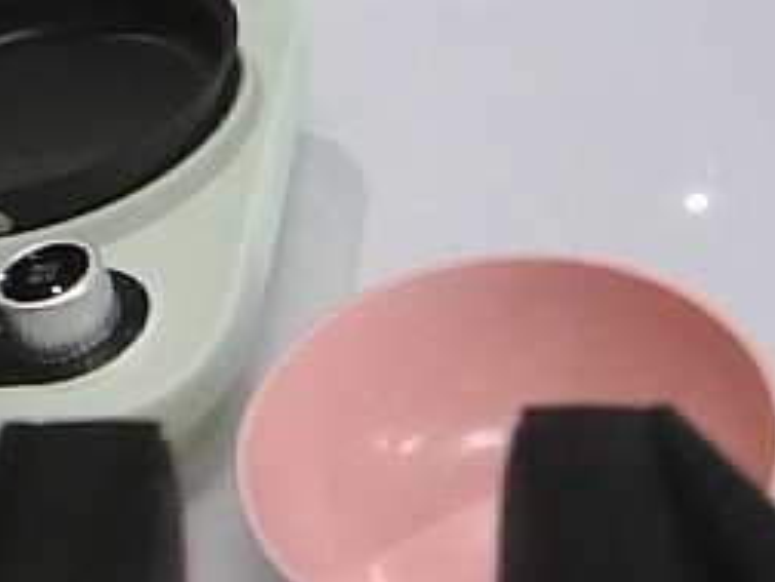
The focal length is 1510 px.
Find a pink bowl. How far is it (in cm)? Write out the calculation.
Location: (379, 423)
Endpoints: (284, 575), (695, 304)
Span in the image = √((695 - 284)² + (575 - 304)²) = 492 px
Actual span ≈ 12.8 cm
Distance = focal length · actual span / span in the image = 1510 · 12.8 / 492 = 39.3 cm
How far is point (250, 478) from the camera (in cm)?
36.8
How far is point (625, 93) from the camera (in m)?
0.59
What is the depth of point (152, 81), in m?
0.55
